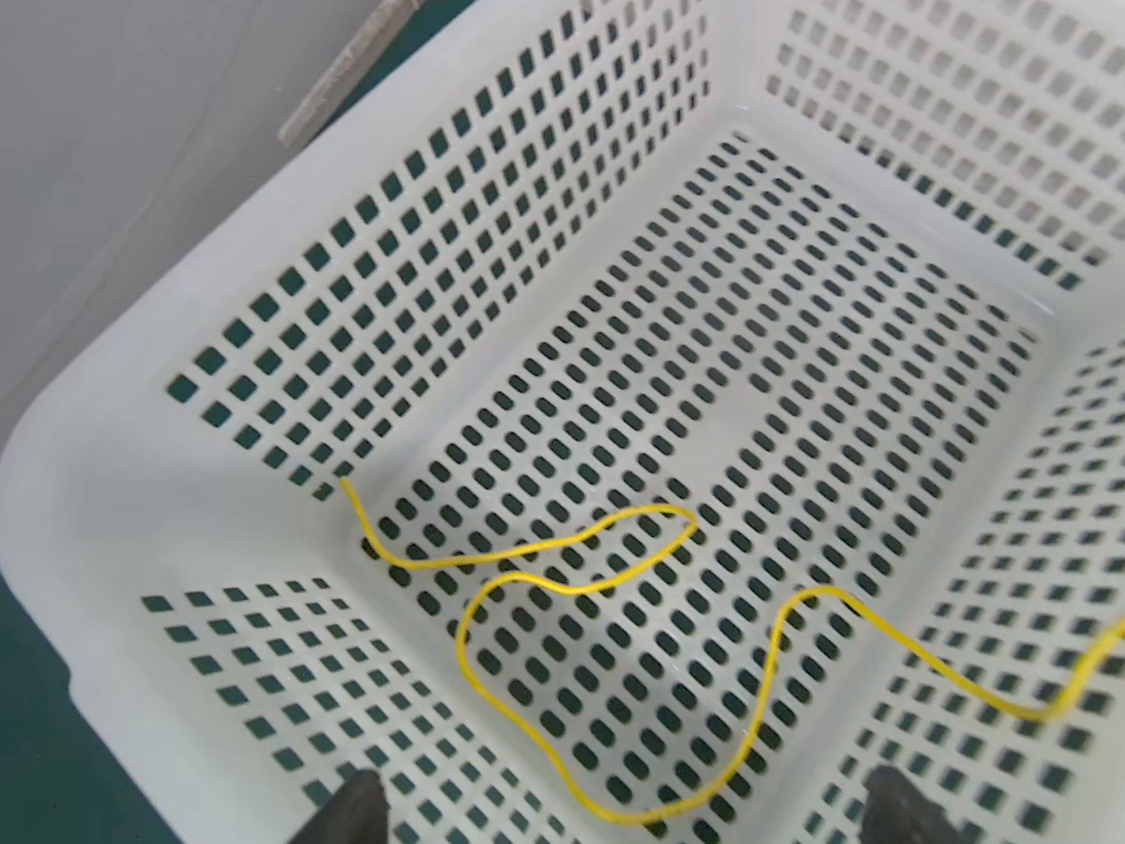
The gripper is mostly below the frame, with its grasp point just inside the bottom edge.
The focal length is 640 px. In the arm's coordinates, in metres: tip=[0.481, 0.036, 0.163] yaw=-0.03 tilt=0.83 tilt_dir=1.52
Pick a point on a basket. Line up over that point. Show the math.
Basket: pixel (812, 233)
Going straight down, the gripper lands at: (606, 756)
Offset right in the image ≈ 0.094 m
Offset up in the image ≈ 0.204 m
Image right, in the arm's axes = (cos(yaw), sin(yaw)) = (cos(-0.03), sin(-0.03)) = (1.000, -0.030)
Image up, in the arm's axes = (-sin(yaw), cos(yaw)) = (0.030, 1.000)
Move = offset right × image right + offset up × image up = 0.094 × (1.000, -0.030) + 0.204 × (0.030, 1.000) = (0.100, 0.201) m
Target = tip + move = (0.481, 0.036) + (0.100, 0.201) = (0.581, 0.237) m
Length of the move = √(0.100² + 0.201²) = 0.225 m
Lined up to begin with (within 0.02 m)? 0.225 ≥ 0.02, so no
